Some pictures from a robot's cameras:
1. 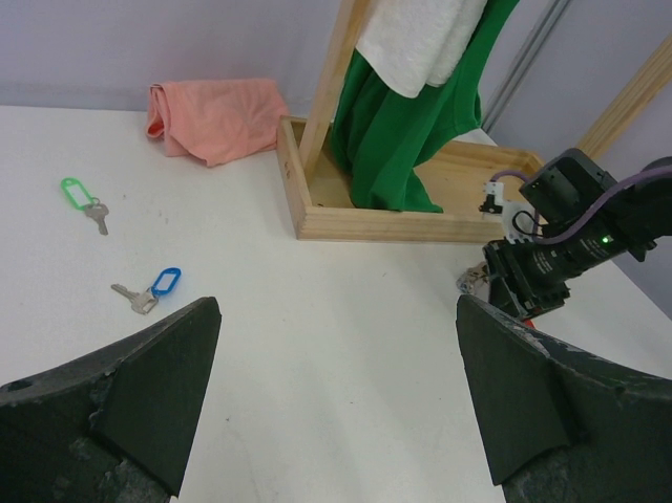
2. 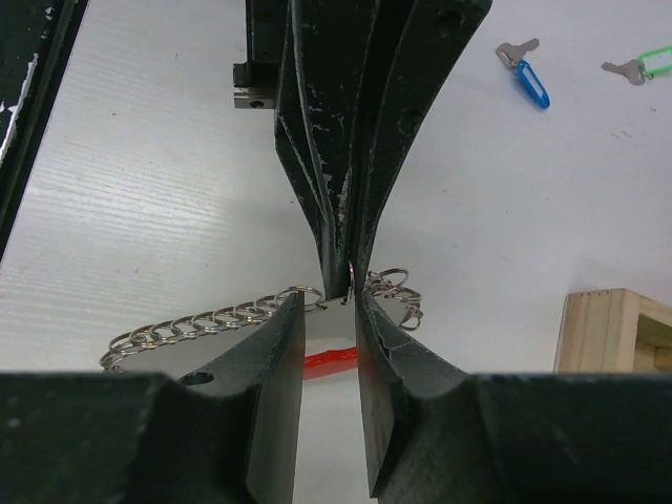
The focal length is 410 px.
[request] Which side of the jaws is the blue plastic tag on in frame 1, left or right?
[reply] left
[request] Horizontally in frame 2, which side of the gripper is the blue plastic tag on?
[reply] right
